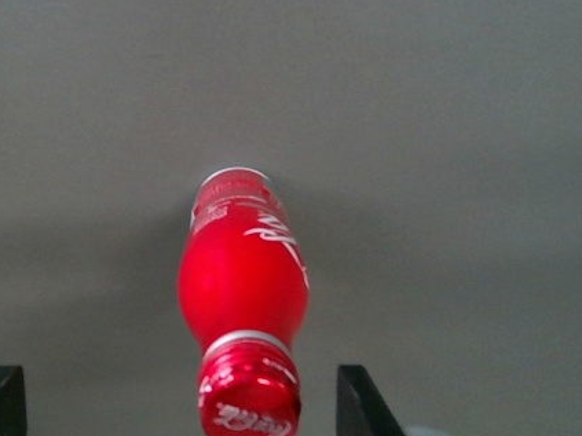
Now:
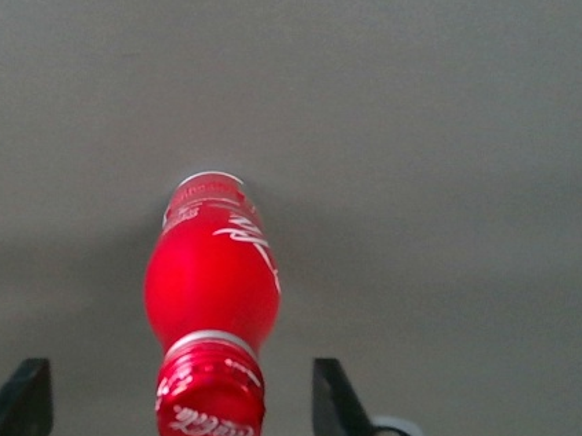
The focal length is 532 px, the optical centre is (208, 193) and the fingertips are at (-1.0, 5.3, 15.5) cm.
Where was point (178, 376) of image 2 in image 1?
[219, 375]
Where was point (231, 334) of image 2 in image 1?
[267, 334]
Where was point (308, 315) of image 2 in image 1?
[334, 305]
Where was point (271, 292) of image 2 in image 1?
[301, 289]
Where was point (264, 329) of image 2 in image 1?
[296, 325]
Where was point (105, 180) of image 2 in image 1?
[133, 177]
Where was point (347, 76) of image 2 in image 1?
[369, 70]
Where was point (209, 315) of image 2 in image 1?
[245, 315]
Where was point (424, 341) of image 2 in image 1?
[448, 329]
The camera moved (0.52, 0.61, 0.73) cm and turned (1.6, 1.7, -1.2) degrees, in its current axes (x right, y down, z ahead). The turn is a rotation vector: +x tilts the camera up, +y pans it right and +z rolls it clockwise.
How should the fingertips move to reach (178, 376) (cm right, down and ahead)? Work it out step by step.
Match in image 1: (219, 375)
Lens distortion: small
Without the rotation = (219, 375) rotated by (-1.6, -1.7, 1.2) degrees = (199, 392)
Disparity in x = 199 - 178 = 21 px
Pixels from centre = 199 - 208 = -9 px
Depth = (focal length * move right - pixels from centre * move ahead) / disparity = (532 * 0.52 - (-9) * 0.73) / 21 = (276.64 - (-6.57)) / 21 = 283.21 / 21 = 13.5 cm
Right of the camera = (x - centre x) * depth / focal length = (178 - 208) * 13.5 / 532 = -0.8 cm
Down from the camera = (y - centre y) * depth / focal length = (376 - 193) * 13.5 / 532 = 4.6 cm
From the fingertips = (right, down, depth) - fingertips = (-0.8, 4.6, 13.5) - (-1.0, 5.3, 15.5) = (0.2, -0.7, -2.0) cm
If I closed now, would that point be between the fingertips? yes
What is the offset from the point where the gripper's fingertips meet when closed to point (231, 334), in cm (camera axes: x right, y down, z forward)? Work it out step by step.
Match in image 1: (267, 334)
Lens distortion: small
Without the rotation = (267, 334) rotated by (-1.6, -1.7, 1.2) degrees = (248, 351)
Disparity in x = 248 - 231 = 17 px
Pixels from centre = 248 - 208 = 40 px
Depth = (focal length * move right - pixels from centre * move ahead) / disparity = (532 * 0.52 - 40 * 0.73) / 17 = (276.64 - 29.2) / 17 = 247.44 / 17 = 14.6 cm
Right of the camera = (x - centre x) * depth / focal length = (231 - 208) * 14.6 / 532 = 0.6 cm
Down from the camera = (y - centre y) * depth / focal length = (334 - 193) * 14.6 / 532 = 3.9 cm
From the fingertips = (right, down, depth) - fingertips = (0.6, 3.9, 14.6) - (-1.0, 5.3, 15.5) = (1.6, -1.4, -0.9) cm
If I closed now, would that point be between the fingertips? maybe
